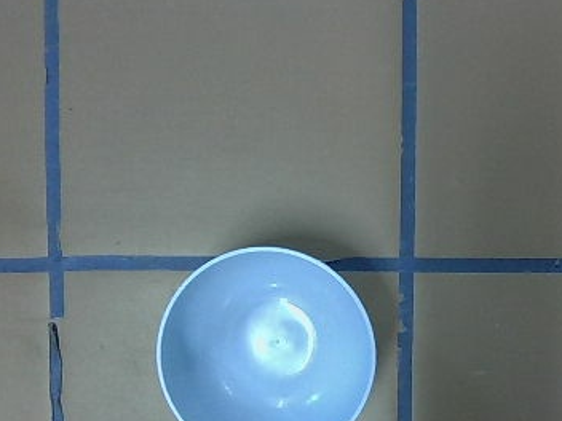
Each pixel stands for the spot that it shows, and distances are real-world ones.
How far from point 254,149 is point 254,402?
175 millimetres

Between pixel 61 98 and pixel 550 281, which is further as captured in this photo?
pixel 61 98

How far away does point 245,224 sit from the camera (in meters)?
0.519

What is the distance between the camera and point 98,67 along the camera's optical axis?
0.531 meters

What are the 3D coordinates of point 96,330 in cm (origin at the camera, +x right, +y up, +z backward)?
(-12.9, -8.5, -53.2)

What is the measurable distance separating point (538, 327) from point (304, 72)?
237 mm

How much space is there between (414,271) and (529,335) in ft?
0.296

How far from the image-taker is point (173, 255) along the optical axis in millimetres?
526

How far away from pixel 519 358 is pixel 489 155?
0.141 m

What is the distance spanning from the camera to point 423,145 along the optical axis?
19.70 inches

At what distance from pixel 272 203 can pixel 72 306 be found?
159 millimetres

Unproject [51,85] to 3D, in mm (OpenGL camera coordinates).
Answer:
(-156, 85, -536)

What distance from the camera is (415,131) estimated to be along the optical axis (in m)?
0.501

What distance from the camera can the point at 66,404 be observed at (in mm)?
535

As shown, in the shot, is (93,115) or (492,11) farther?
(93,115)

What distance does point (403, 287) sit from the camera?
50.3 cm

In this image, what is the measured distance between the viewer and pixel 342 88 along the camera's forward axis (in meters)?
0.508

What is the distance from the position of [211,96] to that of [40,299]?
18.6cm

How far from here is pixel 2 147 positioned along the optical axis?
1.774ft

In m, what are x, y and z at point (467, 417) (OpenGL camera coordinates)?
(0.128, -0.143, -0.495)
